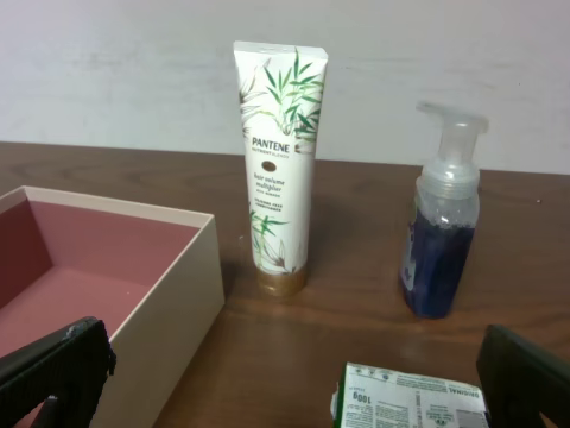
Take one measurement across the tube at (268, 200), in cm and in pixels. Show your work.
Real size ≈ 20.9 cm
Endpoints: (261, 288), (281, 45)
Size in the image = sqrt((281 - 261)^2 + (288 - 45)^2) = 244 px
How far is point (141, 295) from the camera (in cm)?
35.3
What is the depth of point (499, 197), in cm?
51.5
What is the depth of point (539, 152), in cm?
56.4
